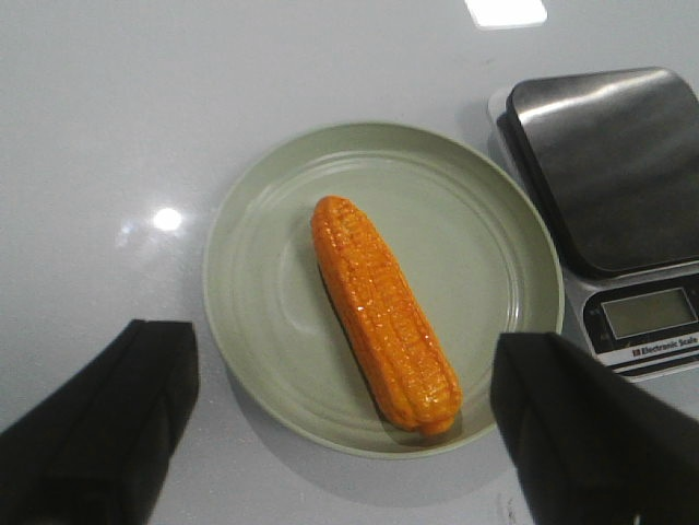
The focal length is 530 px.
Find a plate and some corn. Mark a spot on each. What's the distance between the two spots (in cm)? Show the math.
Plate: pixel (263, 329), depth ≈ 28.9 cm
Corn: pixel (382, 312), depth ≈ 26.8 cm
Offset across the image ≈ 6.4 cm
Depth offset = 28.9 - 26.8 = 2.1 cm
Straight-line distance = sqrt(offset across the image^2 + depth offset^2) = sqrt(6.4^2 + 2.1^2) = 6.7 cm
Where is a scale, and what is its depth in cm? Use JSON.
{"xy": [612, 176], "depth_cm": 32.9}
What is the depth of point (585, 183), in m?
0.324
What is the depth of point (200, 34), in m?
0.391
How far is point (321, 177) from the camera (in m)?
0.334
